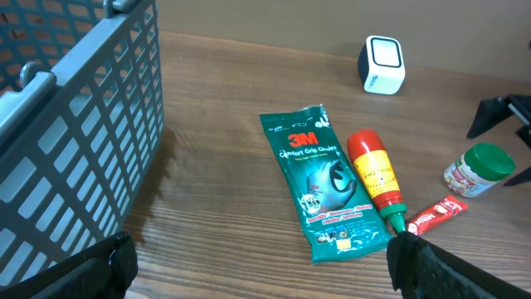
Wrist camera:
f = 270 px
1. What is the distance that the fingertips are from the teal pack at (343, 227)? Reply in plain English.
From the fingertips, the distance to the teal pack comes to 33.0 centimeters.
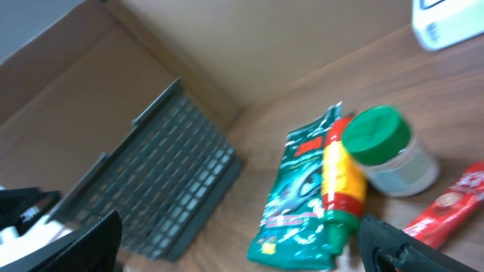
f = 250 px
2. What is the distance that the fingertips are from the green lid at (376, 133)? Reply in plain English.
From the fingertips, the distance to the green lid at (376, 133) comes to 20.3 centimeters.
